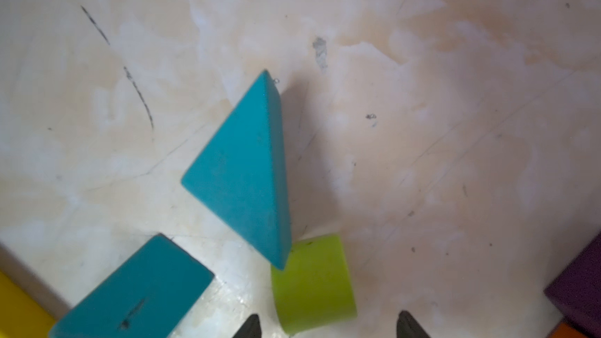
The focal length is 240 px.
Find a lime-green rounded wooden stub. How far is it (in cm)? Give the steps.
Location: (315, 282)
Edges: (273, 294), (349, 274)
Size in the image = sqrt((349 - 273)^2 + (294 - 274)^2) = 79 px
True size: about 3.0 cm
Depth = focal length * true size / size in the image = 240 * 3.0 / 79 = 9.1 cm
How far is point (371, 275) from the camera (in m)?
0.107
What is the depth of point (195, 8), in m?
0.091
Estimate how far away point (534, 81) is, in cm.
10.3
